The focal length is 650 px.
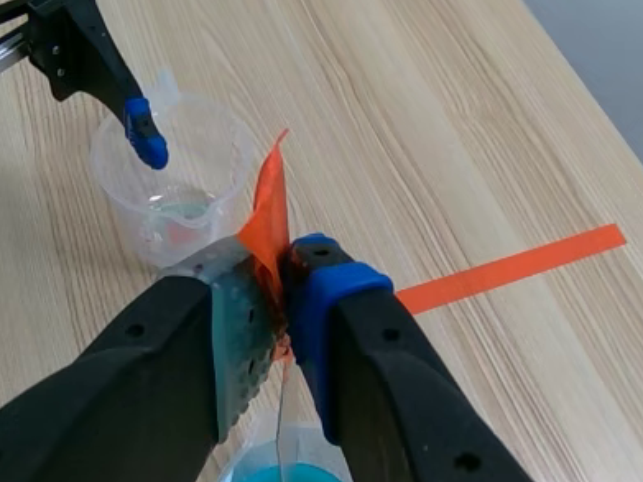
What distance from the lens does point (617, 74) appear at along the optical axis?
1022mm

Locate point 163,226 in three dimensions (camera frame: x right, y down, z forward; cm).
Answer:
(-9.1, -0.9, 37.8)

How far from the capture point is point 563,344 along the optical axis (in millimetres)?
456

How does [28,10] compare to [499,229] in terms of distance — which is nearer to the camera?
[28,10]

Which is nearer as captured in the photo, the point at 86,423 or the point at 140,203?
the point at 86,423

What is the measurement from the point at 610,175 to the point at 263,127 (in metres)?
0.30

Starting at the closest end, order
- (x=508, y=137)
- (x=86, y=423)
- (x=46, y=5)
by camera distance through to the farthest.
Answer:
(x=86, y=423) → (x=46, y=5) → (x=508, y=137)

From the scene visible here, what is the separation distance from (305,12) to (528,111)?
0.721ft

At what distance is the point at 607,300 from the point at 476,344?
0.12 m

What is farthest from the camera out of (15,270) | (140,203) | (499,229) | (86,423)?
(499,229)

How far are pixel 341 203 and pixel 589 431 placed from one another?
0.24m

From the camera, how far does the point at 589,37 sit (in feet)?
3.22

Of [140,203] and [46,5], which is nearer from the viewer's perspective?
[46,5]

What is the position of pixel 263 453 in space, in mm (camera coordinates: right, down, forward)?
(-34, 128, 387)

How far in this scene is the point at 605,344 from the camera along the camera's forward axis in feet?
1.51

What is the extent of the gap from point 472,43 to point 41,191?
0.39 meters

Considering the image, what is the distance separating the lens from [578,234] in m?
0.51

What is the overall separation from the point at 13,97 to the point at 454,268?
358 millimetres

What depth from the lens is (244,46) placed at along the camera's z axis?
55.5cm

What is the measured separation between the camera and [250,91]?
532 millimetres

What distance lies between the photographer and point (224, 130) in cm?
41.3

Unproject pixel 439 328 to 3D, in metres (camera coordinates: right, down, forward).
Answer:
(0.083, 0.061, 0.450)

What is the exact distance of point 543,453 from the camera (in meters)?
0.42
